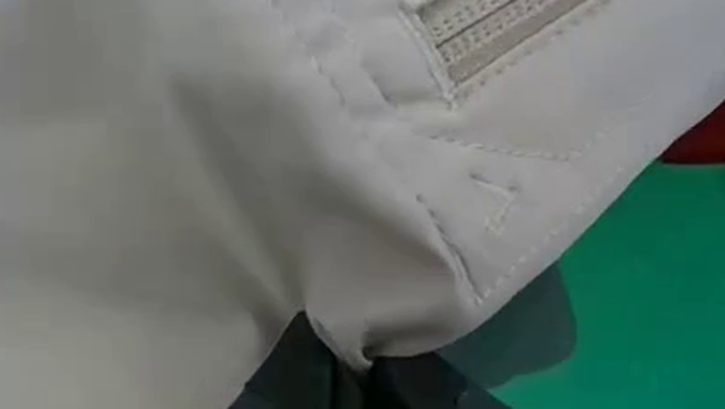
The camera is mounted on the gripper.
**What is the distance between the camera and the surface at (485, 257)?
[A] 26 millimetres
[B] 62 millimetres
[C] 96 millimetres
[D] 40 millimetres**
[C]

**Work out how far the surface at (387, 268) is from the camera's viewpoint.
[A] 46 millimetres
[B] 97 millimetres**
[B]

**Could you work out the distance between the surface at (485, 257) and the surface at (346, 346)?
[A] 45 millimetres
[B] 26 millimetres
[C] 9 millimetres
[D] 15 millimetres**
[B]

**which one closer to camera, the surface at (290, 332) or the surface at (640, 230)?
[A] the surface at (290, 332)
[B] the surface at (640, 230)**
[A]

